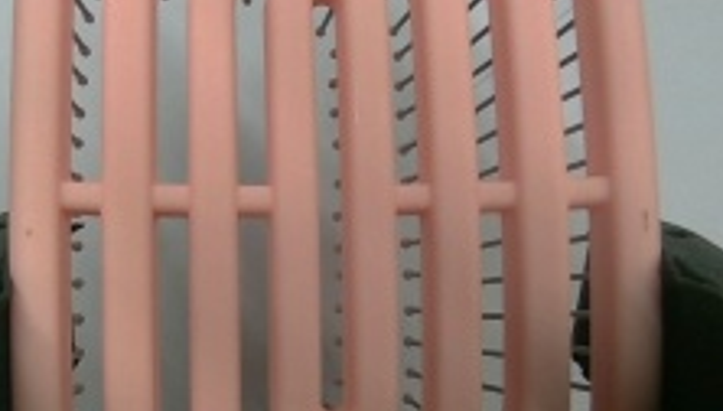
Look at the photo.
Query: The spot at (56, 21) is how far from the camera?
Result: 7.2 centimetres
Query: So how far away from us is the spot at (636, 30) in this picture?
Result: 8.3 centimetres
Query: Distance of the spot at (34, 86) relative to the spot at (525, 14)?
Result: 5.4 centimetres
